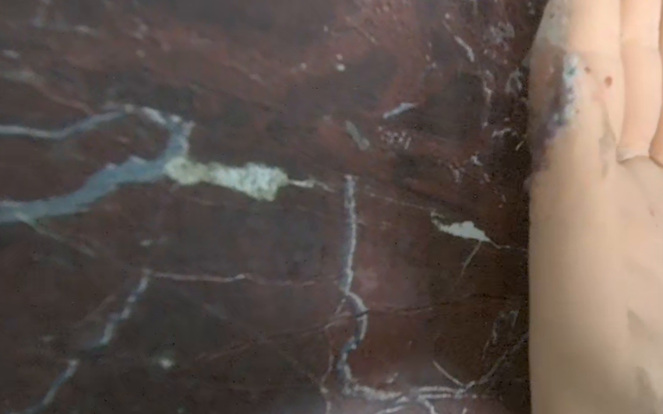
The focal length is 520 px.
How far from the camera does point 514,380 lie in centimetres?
13.0

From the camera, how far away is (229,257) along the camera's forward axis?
0.344ft

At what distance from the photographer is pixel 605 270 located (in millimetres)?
98

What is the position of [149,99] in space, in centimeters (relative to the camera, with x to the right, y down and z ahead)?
(-2.9, -1.7, 10.0)

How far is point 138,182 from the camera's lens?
0.326 feet

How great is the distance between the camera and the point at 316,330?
4.37 inches

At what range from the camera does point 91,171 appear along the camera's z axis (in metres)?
0.097

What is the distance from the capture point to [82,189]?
0.097 meters

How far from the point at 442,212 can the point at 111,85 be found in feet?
0.223

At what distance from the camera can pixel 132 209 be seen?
0.099m

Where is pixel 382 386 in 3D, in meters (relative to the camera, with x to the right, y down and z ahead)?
(0.012, 0.038, 0.117)

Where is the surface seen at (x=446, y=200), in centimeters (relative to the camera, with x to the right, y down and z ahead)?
(2.8, -0.1, 12.1)

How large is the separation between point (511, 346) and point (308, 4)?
9.0cm

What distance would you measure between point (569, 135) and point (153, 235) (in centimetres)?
8.1

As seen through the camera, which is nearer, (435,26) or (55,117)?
(55,117)

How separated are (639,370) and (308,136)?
0.081 metres

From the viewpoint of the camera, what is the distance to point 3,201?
0.093 metres

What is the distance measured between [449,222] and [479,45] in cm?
4.0

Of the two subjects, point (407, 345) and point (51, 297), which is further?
point (407, 345)

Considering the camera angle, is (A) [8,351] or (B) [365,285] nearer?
(A) [8,351]

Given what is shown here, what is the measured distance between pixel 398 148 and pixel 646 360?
68 millimetres
